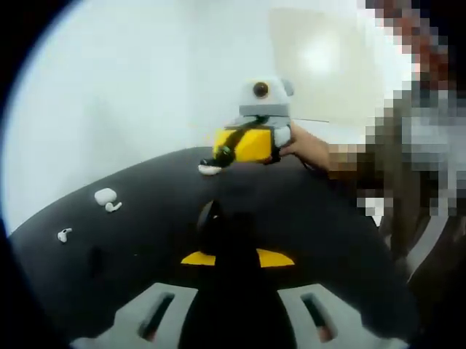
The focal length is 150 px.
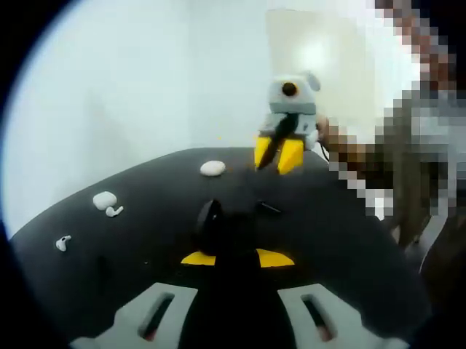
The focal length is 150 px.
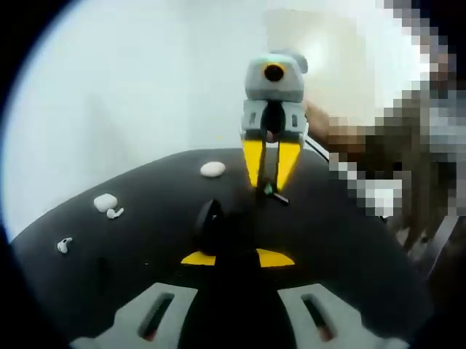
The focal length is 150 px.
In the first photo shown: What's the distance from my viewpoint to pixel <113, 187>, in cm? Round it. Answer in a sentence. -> The estimated depth of pixel <113, 187> from the camera is 28 centimetres.
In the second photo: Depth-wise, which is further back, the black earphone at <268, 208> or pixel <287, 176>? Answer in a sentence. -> Between the black earphone at <268, 208> and pixel <287, 176>, the one lying at greater depth is pixel <287, 176>.
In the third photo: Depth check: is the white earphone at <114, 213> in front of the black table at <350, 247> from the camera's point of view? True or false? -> False
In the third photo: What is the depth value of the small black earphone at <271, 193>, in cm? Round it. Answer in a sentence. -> The distance between the lens and the small black earphone at <271, 193> is 12 centimetres.
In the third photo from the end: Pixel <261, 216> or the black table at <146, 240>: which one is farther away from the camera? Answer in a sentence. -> Of pixel <261, 216> and the black table at <146, 240>, the more distant from the viewpoint is pixel <261, 216>.
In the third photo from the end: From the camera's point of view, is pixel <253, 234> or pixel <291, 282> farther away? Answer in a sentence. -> Between pixel <291, 282> and pixel <253, 234>, the object deeper in the scene is pixel <253, 234>.
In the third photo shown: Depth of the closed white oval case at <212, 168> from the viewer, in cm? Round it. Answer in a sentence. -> Along the camera's viewing axis, the closed white oval case at <212, 168> is 34 centimetres out.
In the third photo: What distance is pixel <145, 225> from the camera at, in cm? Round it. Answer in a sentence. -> Looking through the camera, pixel <145, 225> is about 16 centimetres away.
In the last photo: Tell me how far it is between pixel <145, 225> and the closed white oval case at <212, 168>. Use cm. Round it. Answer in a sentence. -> Taking depth into account, pixel <145, 225> and the closed white oval case at <212, 168> are 21 centimetres apart.
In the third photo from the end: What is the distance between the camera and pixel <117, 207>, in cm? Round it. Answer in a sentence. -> The camera is separated from pixel <117, 207> by 19 centimetres.
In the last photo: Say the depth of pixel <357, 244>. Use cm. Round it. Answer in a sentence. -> From the lens, pixel <357, 244> is about 10 centimetres away.
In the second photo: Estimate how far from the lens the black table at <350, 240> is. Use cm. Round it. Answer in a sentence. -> The black table at <350, 240> is at a depth of 11 centimetres.
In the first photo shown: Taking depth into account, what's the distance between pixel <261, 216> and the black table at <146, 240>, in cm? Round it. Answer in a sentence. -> From pixel <261, 216> to the black table at <146, 240> it is 14 centimetres.
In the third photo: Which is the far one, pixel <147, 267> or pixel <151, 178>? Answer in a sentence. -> Between pixel <151, 178> and pixel <147, 267>, the one that lies farther from the camera is pixel <151, 178>.
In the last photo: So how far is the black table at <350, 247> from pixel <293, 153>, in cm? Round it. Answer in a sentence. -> The actual distance between the black table at <350, 247> and pixel <293, 153> is close to 11 centimetres.
